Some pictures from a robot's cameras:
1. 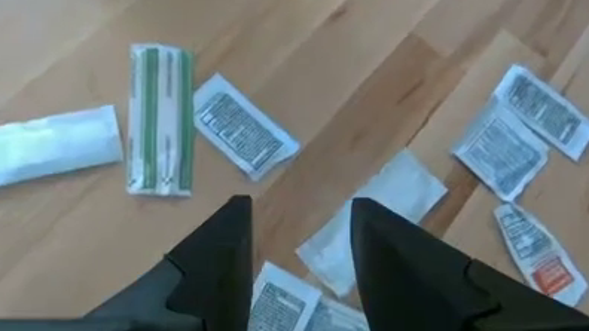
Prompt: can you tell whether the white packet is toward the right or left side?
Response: left

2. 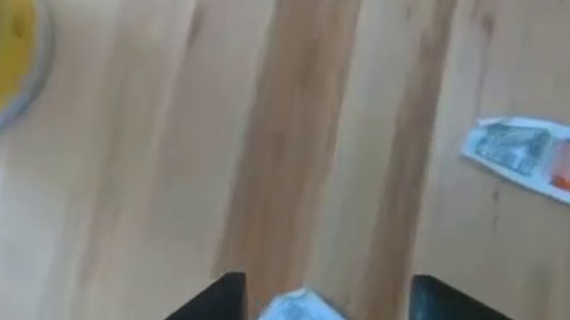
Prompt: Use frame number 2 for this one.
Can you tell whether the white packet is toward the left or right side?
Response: right

